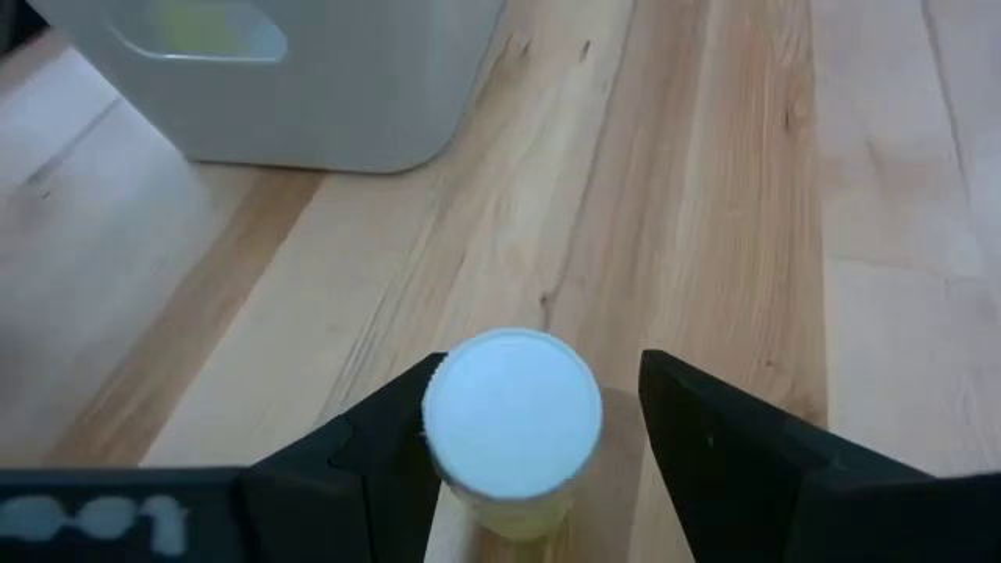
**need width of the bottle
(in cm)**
2.8 cm

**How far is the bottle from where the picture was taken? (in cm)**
7.9 cm

